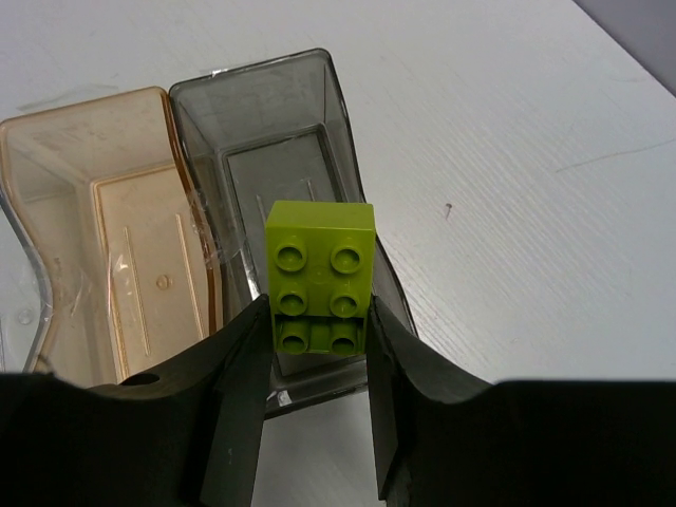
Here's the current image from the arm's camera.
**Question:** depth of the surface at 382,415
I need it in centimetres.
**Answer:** Somewhere near 9.2 cm.

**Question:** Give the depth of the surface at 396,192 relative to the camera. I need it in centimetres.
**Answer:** It's 25.6 cm away.

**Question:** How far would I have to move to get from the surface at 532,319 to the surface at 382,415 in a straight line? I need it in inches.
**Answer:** Roughly 7.2 in in a straight line.

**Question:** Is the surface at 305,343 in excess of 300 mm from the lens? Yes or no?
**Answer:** no

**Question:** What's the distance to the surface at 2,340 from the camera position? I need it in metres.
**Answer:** The surface at 2,340 sits about 0.236 m away.

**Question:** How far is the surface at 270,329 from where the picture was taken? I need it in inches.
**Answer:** 5.2 in.

